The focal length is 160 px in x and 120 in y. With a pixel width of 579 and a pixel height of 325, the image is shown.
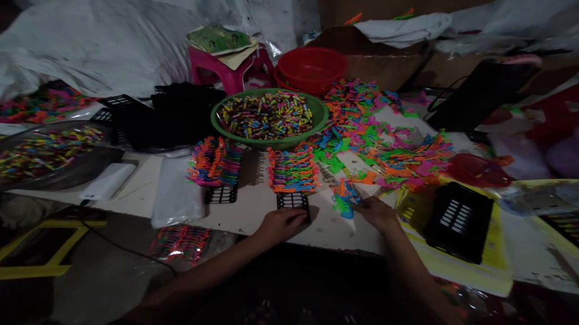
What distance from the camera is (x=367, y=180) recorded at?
1.626ft

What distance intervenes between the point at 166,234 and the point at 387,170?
3.284ft

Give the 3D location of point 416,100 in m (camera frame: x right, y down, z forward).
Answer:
(0.580, -0.376, 0.777)

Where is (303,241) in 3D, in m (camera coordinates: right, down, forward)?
(0.031, 0.242, 0.390)

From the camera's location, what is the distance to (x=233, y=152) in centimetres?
44.3

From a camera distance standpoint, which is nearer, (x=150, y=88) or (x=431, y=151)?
(x=431, y=151)

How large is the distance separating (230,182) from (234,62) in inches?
20.31

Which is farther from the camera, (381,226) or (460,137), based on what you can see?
(460,137)

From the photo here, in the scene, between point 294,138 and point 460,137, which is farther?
point 460,137

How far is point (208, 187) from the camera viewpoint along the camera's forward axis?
0.46 meters

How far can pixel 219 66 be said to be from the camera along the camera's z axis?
555 millimetres

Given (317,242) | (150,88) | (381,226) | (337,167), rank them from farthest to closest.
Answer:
(150,88) > (337,167) > (317,242) > (381,226)

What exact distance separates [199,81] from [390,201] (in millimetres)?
921

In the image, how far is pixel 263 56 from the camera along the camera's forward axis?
0.61 m

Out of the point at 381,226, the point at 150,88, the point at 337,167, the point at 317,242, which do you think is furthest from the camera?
the point at 150,88

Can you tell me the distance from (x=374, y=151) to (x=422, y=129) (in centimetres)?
26.3

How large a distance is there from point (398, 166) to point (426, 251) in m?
0.27

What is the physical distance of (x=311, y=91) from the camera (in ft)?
1.98

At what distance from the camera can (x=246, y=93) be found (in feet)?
1.90

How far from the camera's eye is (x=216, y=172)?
36.8 centimetres

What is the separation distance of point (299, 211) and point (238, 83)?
61.8 centimetres

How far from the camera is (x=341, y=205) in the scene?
1.471 ft

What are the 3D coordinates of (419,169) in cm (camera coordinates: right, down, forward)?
(37.0, 2.8, 49.2)
